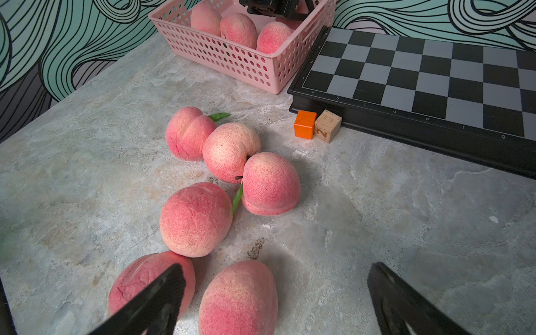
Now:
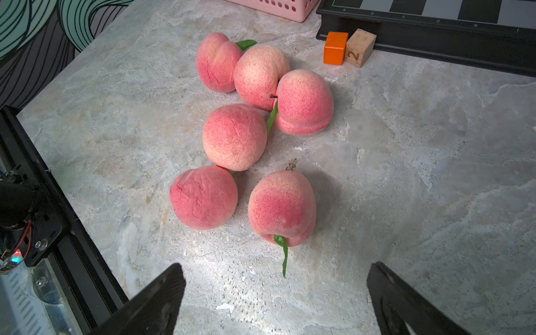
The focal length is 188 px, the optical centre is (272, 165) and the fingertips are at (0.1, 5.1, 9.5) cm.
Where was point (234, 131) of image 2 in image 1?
[191, 222]
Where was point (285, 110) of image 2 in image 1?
[249, 195]
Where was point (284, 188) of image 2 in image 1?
[235, 296]
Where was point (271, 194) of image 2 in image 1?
[221, 304]
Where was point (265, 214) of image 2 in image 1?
[212, 330]
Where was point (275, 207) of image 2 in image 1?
[223, 323]
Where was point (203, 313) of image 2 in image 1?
out of view
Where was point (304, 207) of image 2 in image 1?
[257, 320]
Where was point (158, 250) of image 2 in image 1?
out of view
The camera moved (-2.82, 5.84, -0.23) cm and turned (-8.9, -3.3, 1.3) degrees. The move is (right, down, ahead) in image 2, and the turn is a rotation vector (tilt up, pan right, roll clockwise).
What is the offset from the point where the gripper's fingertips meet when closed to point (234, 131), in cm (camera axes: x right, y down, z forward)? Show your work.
In image 1: (191, 222)
Lens distortion: small, but non-square pixels can throw off triangulation
Depth ≈ 20.2 cm
Right of the camera ≈ -4.1 cm
Down from the camera ≈ -3.4 cm
Offset = (right, down, depth) - fingertips = (-4.1, -3.4, 20.2) - (0.1, 5.1, 9.5) = (-4.2, -8.5, 10.7) cm
Between the fingers? no
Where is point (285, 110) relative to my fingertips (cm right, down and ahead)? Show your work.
In image 1: (249, 195)
Lens distortion: small, but non-square pixels can throw off triangulation
Depth ≈ 21.7 cm
Right of the camera ≈ 1.4 cm
Down from the camera ≈ -6.0 cm
Offset = (right, down, depth) - fingertips = (1.4, -6.0, 21.7) - (0.1, 5.1, 9.5) = (1.3, -11.1, 12.2) cm
Between the fingers? no
